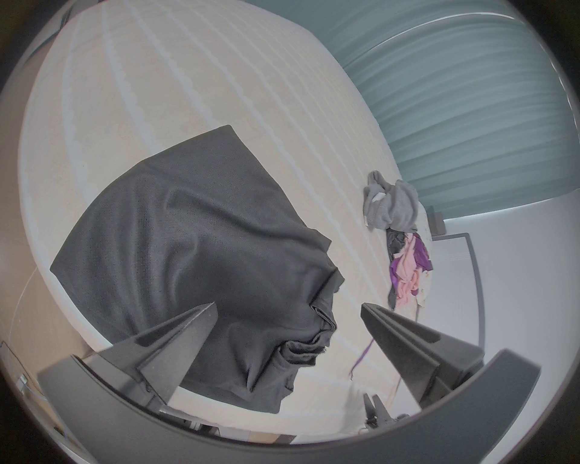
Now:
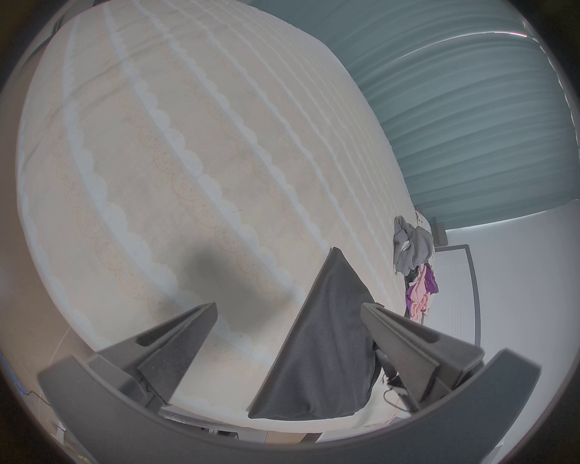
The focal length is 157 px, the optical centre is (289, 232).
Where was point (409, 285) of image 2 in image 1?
[393, 256]
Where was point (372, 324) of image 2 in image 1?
on the gripper
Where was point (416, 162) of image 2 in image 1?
[409, 146]
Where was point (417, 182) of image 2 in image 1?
[411, 167]
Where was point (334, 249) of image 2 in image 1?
[226, 127]
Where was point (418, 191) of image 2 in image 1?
[413, 177]
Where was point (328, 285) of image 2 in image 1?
[199, 150]
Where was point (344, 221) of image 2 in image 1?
[258, 120]
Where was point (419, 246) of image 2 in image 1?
[397, 196]
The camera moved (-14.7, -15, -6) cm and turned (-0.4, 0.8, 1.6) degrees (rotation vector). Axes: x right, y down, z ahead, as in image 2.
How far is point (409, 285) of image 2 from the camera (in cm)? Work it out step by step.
Same point in image 1: (393, 256)
Lens distortion: too large to triangulate
Estimated depth ~ 53.8 cm
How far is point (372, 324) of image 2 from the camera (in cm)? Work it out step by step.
Same point in image 1: it moves with the camera, so can't triangulate
Estimated depth ~ 7.5 cm
